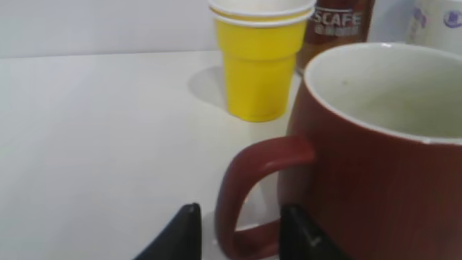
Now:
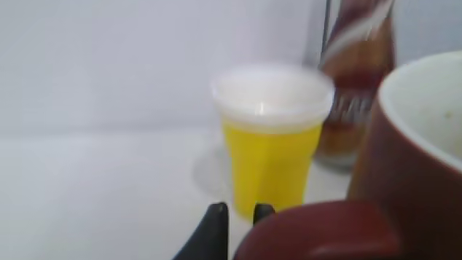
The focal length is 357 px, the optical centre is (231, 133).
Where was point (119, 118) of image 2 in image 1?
[121, 38]
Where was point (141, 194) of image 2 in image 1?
[145, 98]
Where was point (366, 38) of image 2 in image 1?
out of view
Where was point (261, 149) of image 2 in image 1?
[251, 45]
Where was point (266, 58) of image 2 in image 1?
out of view
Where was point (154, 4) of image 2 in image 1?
out of view
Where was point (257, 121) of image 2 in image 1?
[248, 17]
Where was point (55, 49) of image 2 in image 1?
out of view
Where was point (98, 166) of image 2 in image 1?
[104, 77]
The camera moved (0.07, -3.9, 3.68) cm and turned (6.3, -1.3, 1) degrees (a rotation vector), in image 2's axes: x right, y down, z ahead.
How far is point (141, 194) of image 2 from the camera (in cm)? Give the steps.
Match in image 1: (145, 98)
Lens distortion: small
Corrected for the turn = (145, 98) rotated by (-6.3, 1.3, -1) degrees = (154, 139)
Parallax in y = 139 - 194 = -55 px
Pixels from centre = 139 - 133 = 6 px
Depth = (focal length × move down - pixels from centre × move ahead) / parallax = (357 × (-3.9) - 6 × 3.68) / (-55) = (-1392.3 - 22.08) / (-55) = -1414.38 / (-55) = 25.7 cm
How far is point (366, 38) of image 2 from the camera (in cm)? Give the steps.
Match in image 1: out of view, so can't triangulate
Estimated depth ≈ 23.7 cm
